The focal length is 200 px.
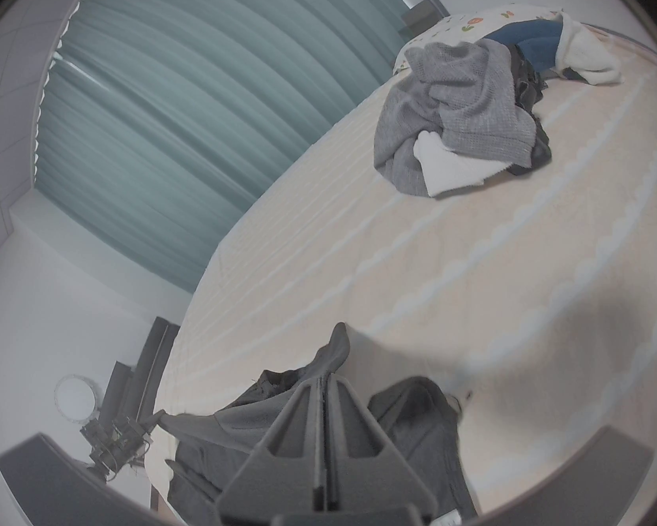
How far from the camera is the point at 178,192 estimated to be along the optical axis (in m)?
1.365

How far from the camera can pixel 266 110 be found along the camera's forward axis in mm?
1085

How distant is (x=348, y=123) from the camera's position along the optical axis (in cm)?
78.1

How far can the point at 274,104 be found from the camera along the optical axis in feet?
3.494

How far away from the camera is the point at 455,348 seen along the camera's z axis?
0.135 metres

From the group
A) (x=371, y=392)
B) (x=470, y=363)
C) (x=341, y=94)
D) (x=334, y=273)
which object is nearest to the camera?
(x=470, y=363)

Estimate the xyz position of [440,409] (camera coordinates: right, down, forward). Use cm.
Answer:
(7.6, 9.6, 10.7)

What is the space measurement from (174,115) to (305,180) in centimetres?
123.1

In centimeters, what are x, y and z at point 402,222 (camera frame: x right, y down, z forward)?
(9.3, -5.0, 24.8)

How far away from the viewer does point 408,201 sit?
0.261m

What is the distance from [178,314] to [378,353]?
2.631 m

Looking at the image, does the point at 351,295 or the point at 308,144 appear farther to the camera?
the point at 308,144

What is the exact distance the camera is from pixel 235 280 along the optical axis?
1.987 ft

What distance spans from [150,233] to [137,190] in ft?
1.530

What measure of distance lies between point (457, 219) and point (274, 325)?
294 mm

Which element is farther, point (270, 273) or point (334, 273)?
point (270, 273)

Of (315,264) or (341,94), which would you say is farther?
(341,94)

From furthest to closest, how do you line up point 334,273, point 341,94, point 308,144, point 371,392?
1. point 308,144
2. point 341,94
3. point 334,273
4. point 371,392

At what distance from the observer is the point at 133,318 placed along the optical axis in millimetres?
1603

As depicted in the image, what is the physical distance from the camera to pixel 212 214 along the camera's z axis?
5.059 feet

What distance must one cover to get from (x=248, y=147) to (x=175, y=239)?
3.866 ft

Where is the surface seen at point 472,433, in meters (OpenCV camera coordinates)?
(0.097, 0.111, 0.093)

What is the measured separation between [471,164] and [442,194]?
0.055 m
